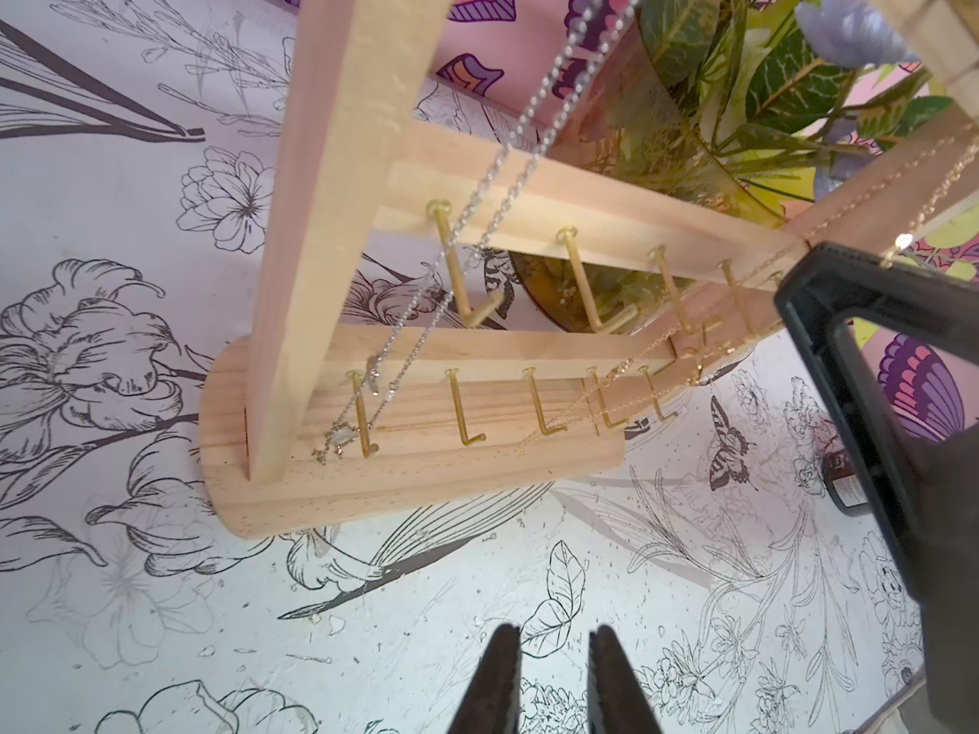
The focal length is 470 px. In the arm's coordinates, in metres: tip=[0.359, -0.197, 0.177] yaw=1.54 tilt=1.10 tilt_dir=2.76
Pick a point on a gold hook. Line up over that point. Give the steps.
Gold hook: pixel (439, 208)
Going straight down, the gripper lands at: (559, 651)
Error right in the image: about -0.041 m
Error up in the image: about 0.087 m
Image right, in the arm's axes = (cos(yaw), sin(yaw)) = (cos(1.54), sin(1.54)) = (0.031, 1.000)
Image up, in the arm's axes = (-sin(yaw), cos(yaw)) = (-1.000, 0.031)
Move = error right * image right + error up * image up = -0.041 * (0.031, 1.000) + 0.087 * (-1.000, 0.031) = (-0.088, -0.038) m
Goal = tip + move = (0.359, -0.197) + (-0.088, -0.038) = (0.271, -0.235) m
Length of the move = sqrt((-0.088)^2 + (-0.038)^2) = 0.096 m
Lined up before the move (within 0.02 m)? 0.096 >= 0.02, so no
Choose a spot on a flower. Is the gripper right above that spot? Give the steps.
Flower: pixel (226, 188)
Going straight down, the gripper lands at: (559, 651)
Error right in the image: about -0.118 m
Error up in the image: about 0.216 m
Image right, in the arm's axes = (cos(yaw), sin(yaw)) = (cos(1.54), sin(1.54)) = (0.031, 1.000)
Image up, in the arm's axes = (-sin(yaw), cos(yaw)) = (-1.000, 0.031)
Move = error right * image right + error up * image up = -0.118 * (0.031, 1.000) + 0.216 * (-1.000, 0.031) = (-0.220, -0.111) m
Goal = tip + move = (0.359, -0.197) + (-0.220, -0.111) = (0.139, -0.308) m
Length of the move = sqrt((-0.220)^2 + (-0.111)^2) = 0.246 m
Lined up (within 0.02 m)? 0.246 >= 0.02, so no
